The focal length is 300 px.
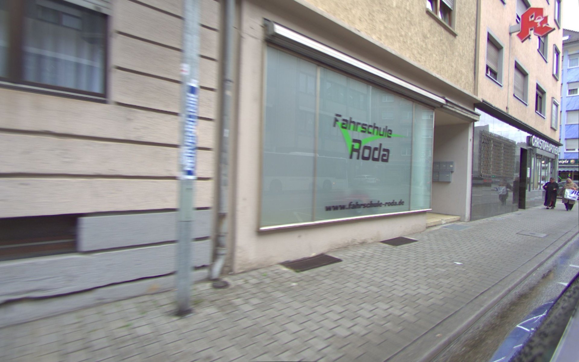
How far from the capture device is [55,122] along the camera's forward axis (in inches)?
108

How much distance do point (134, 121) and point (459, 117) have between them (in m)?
9.19

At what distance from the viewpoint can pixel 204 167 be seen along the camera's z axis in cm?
374

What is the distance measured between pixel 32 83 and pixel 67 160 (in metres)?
0.83

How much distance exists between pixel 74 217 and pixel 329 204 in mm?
3777

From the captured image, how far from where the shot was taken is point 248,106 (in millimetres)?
4130

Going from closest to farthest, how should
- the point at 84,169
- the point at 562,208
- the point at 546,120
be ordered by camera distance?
the point at 84,169, the point at 562,208, the point at 546,120

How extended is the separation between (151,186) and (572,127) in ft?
134

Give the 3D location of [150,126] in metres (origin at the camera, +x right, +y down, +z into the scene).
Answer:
(-1.49, -0.54, 3.30)

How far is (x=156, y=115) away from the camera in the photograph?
3336 mm

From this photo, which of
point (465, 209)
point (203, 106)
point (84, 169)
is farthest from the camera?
point (465, 209)

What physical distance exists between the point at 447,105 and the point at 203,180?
683 cm

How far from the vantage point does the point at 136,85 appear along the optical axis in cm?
319

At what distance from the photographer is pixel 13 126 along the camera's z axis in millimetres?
2564

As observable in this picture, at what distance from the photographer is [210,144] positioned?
3.76m

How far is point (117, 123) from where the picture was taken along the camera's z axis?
3.08 metres

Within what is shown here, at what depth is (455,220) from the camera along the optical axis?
922cm

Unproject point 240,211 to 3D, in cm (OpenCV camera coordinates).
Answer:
(-61, 45, 405)

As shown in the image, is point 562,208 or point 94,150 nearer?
point 94,150

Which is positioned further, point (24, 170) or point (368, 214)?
point (368, 214)

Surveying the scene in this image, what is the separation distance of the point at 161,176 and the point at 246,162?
1179 millimetres

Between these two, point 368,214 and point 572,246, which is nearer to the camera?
point 368,214

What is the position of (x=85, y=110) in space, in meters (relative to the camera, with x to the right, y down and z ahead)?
(-1.94, -0.63, 2.89)
